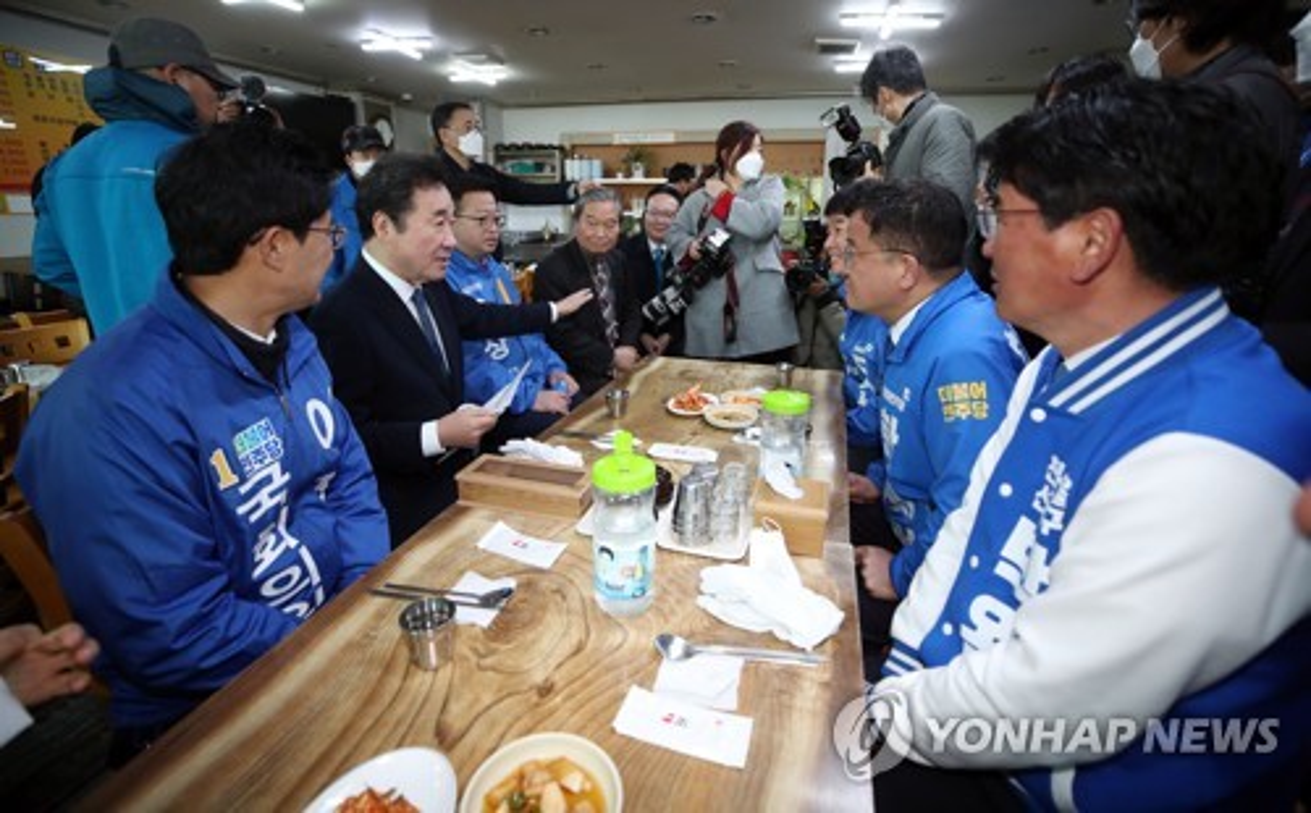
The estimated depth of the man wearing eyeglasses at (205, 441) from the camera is 966 millimetres.
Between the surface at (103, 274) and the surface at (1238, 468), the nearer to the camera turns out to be the surface at (1238, 468).
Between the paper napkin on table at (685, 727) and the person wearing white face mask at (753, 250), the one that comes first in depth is the paper napkin on table.
